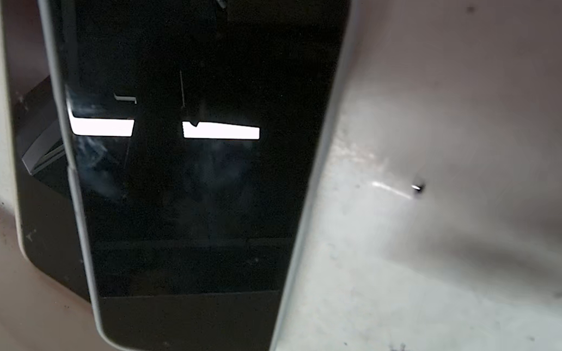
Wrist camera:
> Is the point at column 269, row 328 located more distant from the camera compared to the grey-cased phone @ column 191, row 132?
yes
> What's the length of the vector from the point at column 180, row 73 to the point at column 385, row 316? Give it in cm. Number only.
10.1
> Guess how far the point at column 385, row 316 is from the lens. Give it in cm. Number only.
13.3
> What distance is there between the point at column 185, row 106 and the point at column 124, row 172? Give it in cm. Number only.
2.9
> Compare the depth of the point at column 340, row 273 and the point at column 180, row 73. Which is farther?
point at column 340, row 273
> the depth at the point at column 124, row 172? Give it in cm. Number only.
10.5
